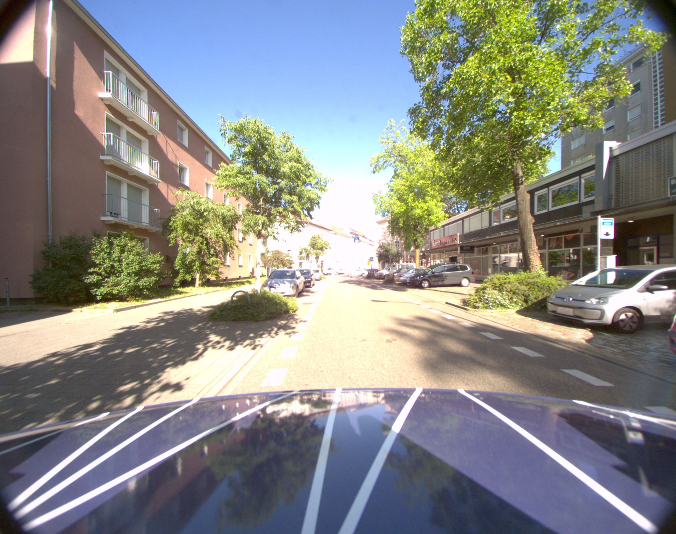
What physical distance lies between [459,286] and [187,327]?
58.4ft

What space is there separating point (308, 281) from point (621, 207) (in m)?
17.6

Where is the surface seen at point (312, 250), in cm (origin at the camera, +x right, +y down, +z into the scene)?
(-378, -273, 3361)

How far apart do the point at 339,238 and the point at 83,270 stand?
64.7 meters

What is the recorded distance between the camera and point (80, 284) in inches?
331

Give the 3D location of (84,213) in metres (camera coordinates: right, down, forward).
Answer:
(-10.83, -2.36, 10.08)

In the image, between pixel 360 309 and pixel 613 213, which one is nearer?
pixel 360 309

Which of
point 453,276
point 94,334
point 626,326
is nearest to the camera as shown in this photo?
point 626,326

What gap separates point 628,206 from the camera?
11334 mm

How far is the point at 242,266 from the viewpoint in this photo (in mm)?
27053

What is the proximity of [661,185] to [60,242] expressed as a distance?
79.0 feet

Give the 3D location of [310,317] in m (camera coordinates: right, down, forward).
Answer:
(-0.96, 1.61, 7.99)

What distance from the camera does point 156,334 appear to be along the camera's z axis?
5.98 metres

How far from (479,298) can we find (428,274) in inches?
301

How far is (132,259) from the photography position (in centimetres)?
945

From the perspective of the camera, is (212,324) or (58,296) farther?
(58,296)

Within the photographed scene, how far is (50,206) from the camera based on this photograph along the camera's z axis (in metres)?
8.91

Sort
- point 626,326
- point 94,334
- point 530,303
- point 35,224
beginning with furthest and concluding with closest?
point 35,224, point 530,303, point 94,334, point 626,326

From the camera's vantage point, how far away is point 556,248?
1504 centimetres

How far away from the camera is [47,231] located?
867cm

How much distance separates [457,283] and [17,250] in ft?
70.6

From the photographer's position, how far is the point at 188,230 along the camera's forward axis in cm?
1315

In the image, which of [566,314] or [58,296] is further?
[58,296]
